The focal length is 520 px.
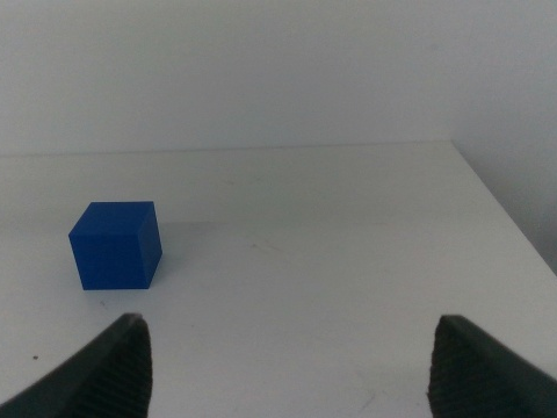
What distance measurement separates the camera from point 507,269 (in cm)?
42.2

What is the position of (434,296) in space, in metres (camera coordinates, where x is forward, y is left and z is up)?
(0.396, -0.116, -0.065)

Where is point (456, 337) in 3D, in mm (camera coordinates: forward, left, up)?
(105, -35, -25)

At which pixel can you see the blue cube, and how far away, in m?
[116,245], 0.387 m

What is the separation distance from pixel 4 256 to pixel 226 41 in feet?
1.061

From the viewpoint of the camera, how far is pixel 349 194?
1.765 ft

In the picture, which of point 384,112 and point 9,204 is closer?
point 9,204

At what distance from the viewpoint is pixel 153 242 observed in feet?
1.385

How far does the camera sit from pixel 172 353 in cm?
35.0

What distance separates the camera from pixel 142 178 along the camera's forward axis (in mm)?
582

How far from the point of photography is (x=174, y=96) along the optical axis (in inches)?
24.41

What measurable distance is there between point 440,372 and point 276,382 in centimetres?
22.9

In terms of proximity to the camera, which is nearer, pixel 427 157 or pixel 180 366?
pixel 180 366

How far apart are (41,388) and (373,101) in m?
0.585

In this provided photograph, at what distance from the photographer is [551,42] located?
59.5 centimetres

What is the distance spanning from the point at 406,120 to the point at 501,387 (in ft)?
1.892

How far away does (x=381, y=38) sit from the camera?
0.592 m

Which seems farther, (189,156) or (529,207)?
(529,207)
